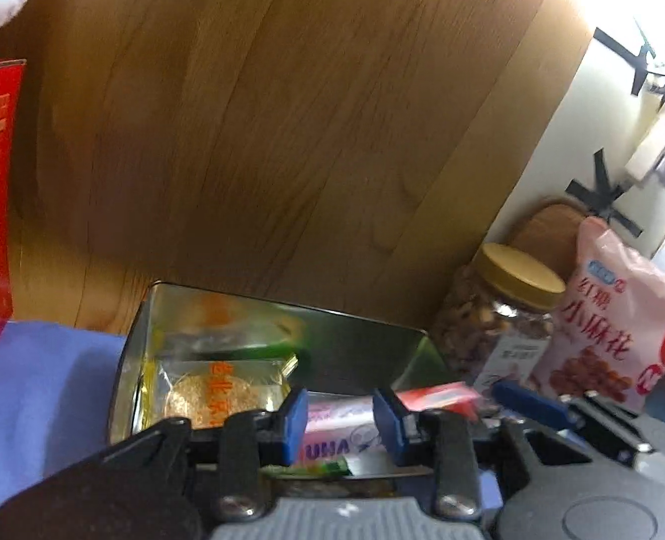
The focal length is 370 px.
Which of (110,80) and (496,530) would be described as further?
(110,80)

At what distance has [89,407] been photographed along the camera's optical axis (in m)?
0.187

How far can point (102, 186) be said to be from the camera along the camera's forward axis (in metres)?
0.226

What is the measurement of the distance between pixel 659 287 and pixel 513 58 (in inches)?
11.45

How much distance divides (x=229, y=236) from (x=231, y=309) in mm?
73

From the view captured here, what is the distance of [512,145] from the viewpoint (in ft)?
0.944

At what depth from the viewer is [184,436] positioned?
3.18 inches

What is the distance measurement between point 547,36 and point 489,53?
6.7cm

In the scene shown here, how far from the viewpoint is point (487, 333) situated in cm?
28.5

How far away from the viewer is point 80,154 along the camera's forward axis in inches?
8.16

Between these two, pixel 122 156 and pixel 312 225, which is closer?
pixel 122 156

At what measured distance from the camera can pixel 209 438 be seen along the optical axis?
84mm

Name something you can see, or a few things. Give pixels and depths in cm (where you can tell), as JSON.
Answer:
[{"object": "long pink UHA candy box", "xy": [338, 432]}, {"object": "open metal tin", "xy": [388, 355], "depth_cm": 27.5}, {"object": "gold lid", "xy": [521, 277], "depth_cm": 27.7}, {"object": "pink snack bag", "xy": [622, 325], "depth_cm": 30.9}, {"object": "gold-wrapped snack", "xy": [219, 392], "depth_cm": 21.2}]

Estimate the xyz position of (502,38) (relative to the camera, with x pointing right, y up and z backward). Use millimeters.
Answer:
(126, 183, -222)

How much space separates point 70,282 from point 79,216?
5.7 centimetres

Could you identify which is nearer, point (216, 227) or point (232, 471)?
point (232, 471)

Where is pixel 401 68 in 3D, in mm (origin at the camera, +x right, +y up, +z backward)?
(46, 143, -230)

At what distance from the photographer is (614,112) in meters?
0.290
